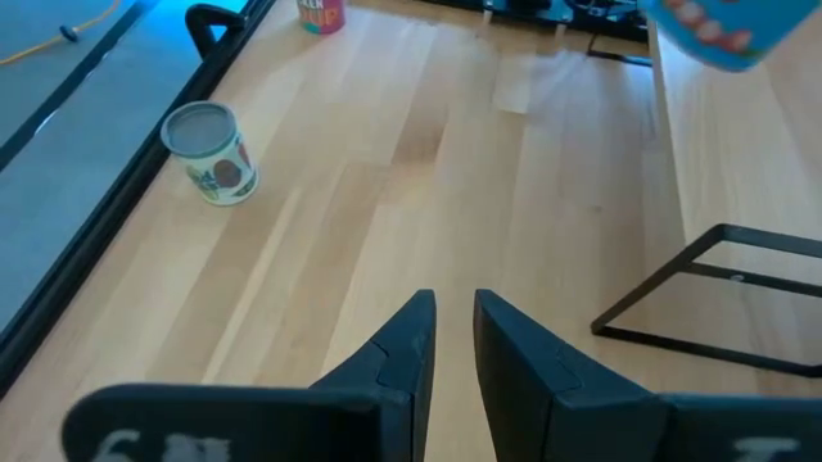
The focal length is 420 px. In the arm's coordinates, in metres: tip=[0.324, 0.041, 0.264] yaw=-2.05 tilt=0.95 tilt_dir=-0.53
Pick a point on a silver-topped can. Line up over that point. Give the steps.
Silver-topped can: pixel (201, 135)
Spot straight below the gripper: (406, 449)
Error right in the picture ~ -0.196 m
Error up in the picture ~ 0.244 m
Picture right, in the arm's axes = (cos(yaw), sin(yaw)) = (cos(-2.05), sin(-2.05)) = (-0.461, -0.887)
Picture up, in the arm's axes = (-sin(yaw), cos(yaw)) = (0.887, -0.461)
Move = error right * picture right + error up * picture up = -0.196 * (-0.461, -0.887) + 0.244 * (0.887, -0.461) = (0.307, 0.061) m
Target = tip + move = (0.324, 0.041) + (0.307, 0.061) = (0.631, 0.102) m
Distance to move = sqrt(0.307**2 + 0.061**2) = 0.313 m
Lined up already (within 0.02 m)? 0.313 >= 0.02, so no
